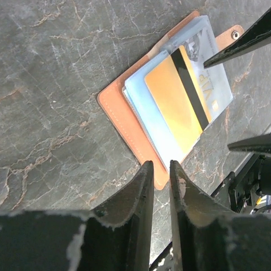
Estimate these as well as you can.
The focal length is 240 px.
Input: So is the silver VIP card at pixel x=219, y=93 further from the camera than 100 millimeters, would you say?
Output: yes
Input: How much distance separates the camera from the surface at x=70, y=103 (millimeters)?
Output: roughly 160 millimeters
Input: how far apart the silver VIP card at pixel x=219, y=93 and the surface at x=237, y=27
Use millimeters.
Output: roughly 98 millimeters
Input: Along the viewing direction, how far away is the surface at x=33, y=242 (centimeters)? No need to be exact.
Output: roughly 3 centimeters
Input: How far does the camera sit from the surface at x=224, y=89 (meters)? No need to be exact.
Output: roughly 0.26 meters
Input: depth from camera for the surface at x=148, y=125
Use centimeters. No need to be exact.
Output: roughly 20 centimeters
